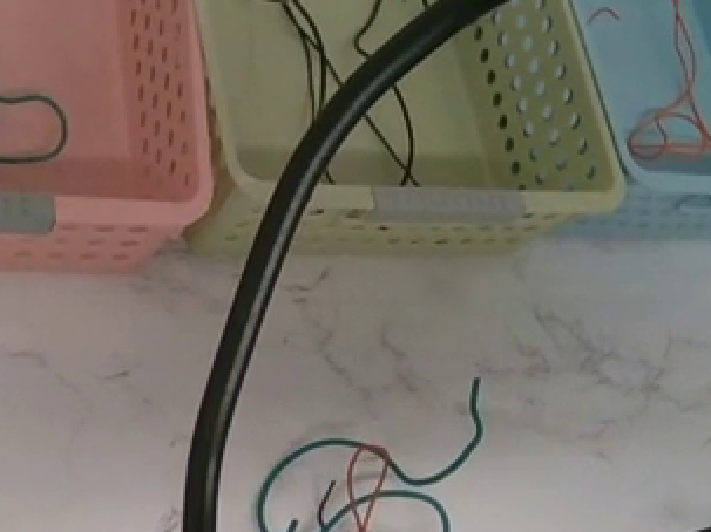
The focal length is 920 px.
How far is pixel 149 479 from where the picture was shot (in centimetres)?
39.2

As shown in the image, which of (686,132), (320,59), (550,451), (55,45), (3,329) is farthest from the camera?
(686,132)

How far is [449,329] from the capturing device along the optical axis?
50.2 centimetres

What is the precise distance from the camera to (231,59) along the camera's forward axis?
19.94 inches

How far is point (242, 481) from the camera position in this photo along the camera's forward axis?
1.352ft

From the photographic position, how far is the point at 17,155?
16.83 inches

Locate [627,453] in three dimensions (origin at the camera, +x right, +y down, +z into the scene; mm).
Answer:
(147, 104, 522)

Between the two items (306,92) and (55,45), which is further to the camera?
(306,92)

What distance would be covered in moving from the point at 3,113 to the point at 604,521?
0.371 meters

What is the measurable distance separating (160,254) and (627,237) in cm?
29.2

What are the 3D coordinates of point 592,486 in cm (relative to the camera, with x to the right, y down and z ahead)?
(12.5, 11.8, 50.2)

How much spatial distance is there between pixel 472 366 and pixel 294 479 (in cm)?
12.4

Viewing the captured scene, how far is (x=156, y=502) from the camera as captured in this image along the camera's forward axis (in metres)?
0.390

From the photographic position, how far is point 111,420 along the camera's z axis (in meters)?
0.396

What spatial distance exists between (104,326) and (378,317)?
0.146 m

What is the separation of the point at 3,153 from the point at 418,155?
0.757 ft

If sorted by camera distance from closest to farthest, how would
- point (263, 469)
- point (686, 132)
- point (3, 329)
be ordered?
point (3, 329) → point (263, 469) → point (686, 132)

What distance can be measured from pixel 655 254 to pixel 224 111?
0.319 meters

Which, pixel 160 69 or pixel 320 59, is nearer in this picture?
pixel 160 69

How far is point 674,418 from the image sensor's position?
1.794 ft

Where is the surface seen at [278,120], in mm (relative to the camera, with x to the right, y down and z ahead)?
(-43, -77, 504)

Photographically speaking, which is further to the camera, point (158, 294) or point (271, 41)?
point (271, 41)

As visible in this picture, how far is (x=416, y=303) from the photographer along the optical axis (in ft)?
1.640
